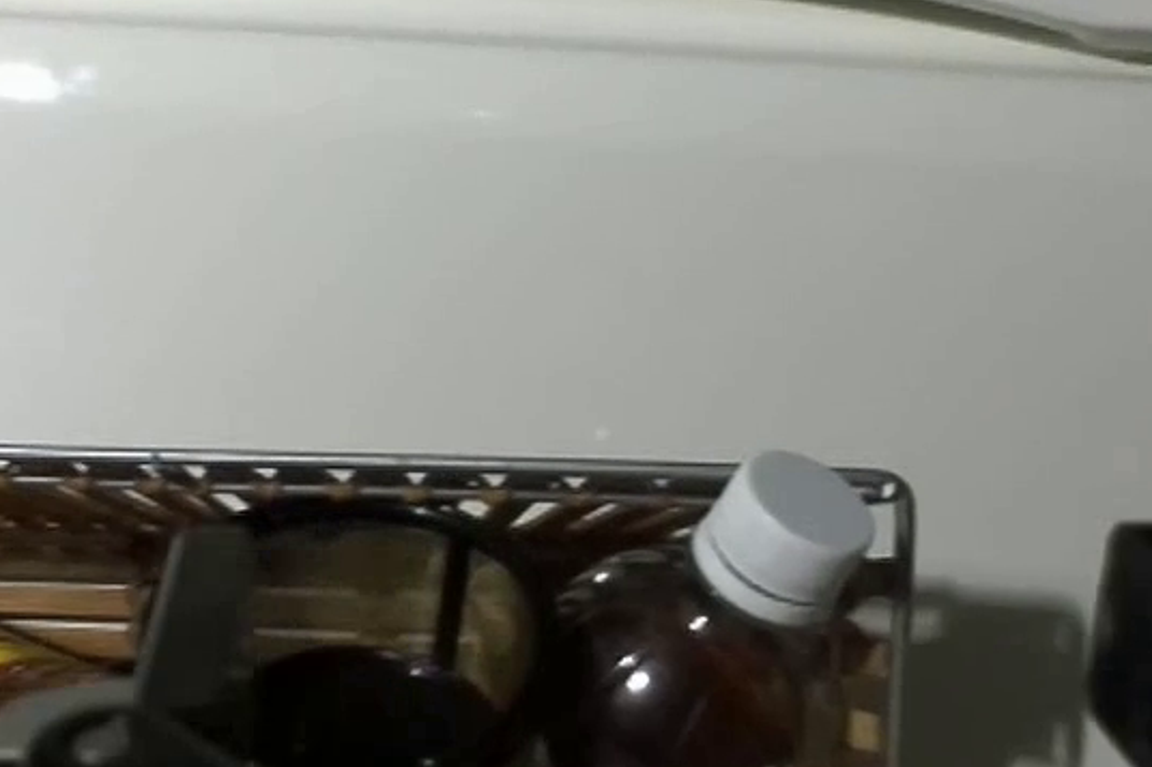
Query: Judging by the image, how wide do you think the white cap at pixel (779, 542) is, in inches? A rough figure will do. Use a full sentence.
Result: The physical width of the white cap at pixel (779, 542) comes out to 1 inch.
